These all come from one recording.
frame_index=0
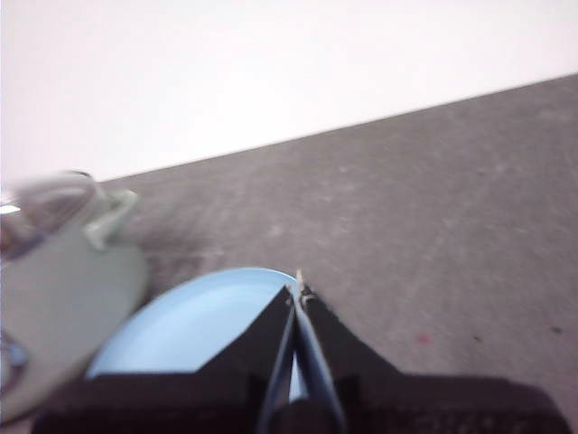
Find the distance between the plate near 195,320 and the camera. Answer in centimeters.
39.0cm

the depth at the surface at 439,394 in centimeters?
5.5cm

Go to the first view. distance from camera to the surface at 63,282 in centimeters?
33.3cm

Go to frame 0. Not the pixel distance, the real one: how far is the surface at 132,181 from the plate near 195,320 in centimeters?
55.3cm

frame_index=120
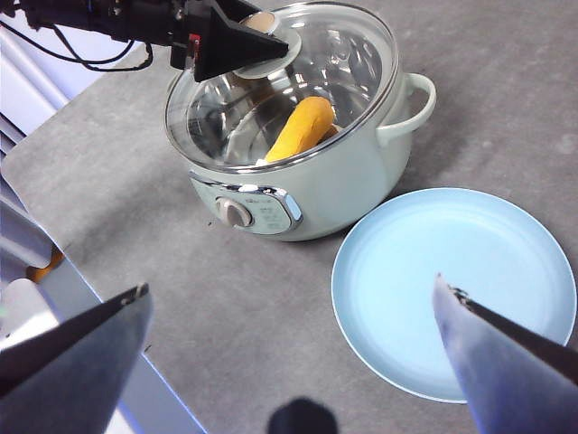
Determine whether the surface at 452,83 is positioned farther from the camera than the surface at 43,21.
yes

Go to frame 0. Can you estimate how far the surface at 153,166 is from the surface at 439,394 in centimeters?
88.4cm

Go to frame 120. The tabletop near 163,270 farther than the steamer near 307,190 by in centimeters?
12.5cm

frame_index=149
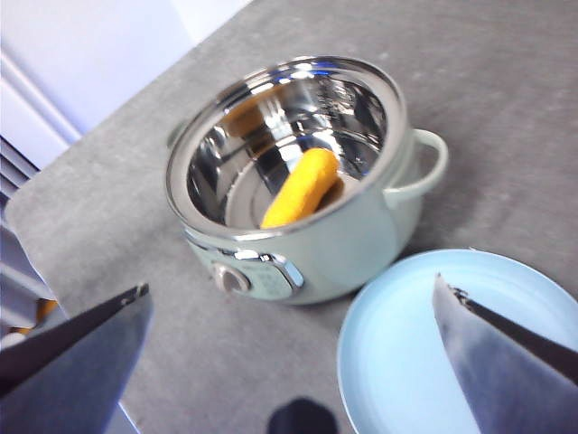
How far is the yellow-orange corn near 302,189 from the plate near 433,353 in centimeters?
18.9cm

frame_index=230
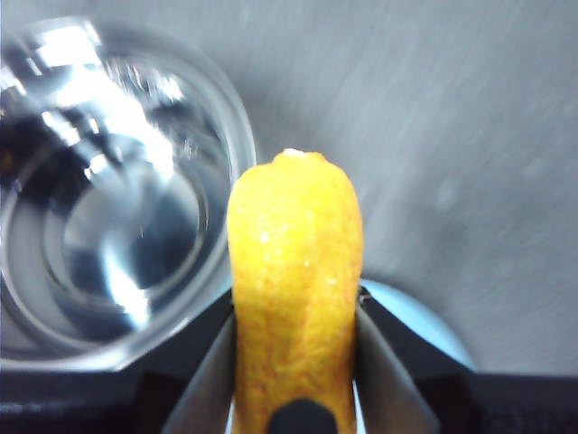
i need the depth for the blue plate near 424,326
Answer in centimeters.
32.0cm

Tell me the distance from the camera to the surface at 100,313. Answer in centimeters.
30.9cm

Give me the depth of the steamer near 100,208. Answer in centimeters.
34.2cm

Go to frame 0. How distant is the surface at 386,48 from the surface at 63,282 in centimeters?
58.5cm

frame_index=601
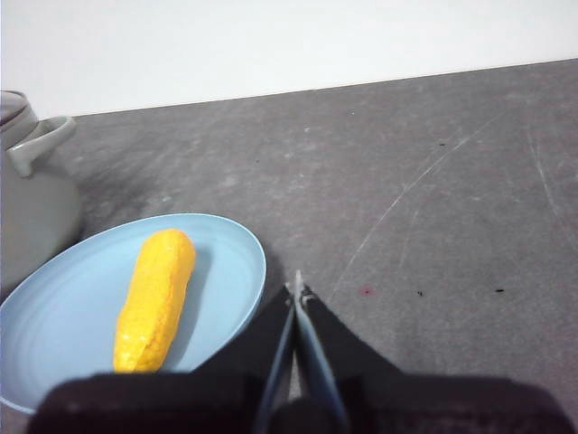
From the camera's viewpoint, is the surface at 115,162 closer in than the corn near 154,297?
no

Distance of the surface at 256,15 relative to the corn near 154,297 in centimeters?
55.8cm

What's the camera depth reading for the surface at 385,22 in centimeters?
65.9cm

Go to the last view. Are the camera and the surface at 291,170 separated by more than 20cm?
yes

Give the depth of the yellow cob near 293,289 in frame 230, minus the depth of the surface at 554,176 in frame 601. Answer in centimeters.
-28.7cm

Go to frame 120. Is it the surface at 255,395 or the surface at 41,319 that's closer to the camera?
the surface at 255,395

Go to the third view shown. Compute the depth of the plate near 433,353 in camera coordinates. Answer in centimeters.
34.9cm

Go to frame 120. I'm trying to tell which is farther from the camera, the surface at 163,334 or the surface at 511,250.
the surface at 163,334

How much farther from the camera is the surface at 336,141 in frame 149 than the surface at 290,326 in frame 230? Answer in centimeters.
36.2cm

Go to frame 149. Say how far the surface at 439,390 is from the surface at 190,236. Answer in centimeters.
24.6cm

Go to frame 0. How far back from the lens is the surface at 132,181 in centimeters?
85.5cm

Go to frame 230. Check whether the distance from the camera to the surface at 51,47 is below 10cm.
no

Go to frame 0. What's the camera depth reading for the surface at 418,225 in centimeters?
43.0cm

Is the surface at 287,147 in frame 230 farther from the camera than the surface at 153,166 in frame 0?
no

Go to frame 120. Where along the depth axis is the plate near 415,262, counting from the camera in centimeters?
39.7cm

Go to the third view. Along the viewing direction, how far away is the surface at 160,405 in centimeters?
40.4cm

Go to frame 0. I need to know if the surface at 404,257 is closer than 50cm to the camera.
yes

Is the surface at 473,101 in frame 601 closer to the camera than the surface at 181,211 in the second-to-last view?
no

